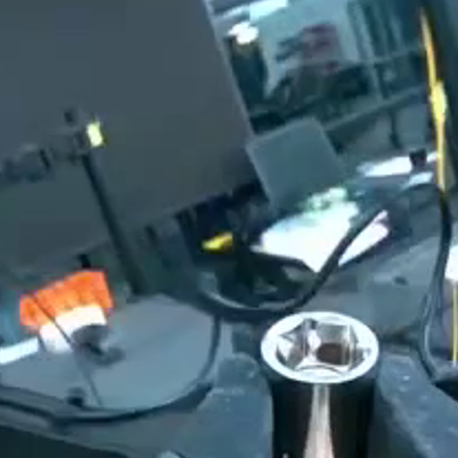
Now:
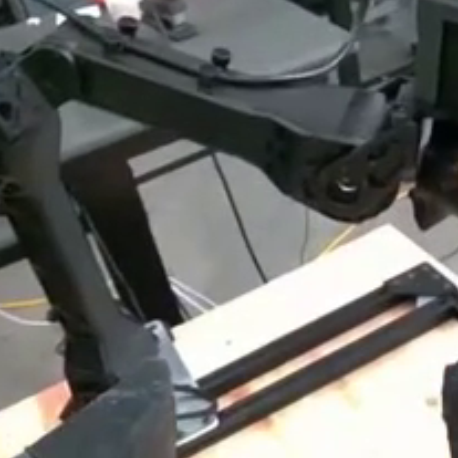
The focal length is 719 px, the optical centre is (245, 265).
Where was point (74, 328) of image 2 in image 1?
out of view
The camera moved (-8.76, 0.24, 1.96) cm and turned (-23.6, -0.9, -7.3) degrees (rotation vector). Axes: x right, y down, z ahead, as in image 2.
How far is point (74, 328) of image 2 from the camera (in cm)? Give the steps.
Match in image 1: out of view, so can't triangulate
Estimated depth ≈ 58.6 cm
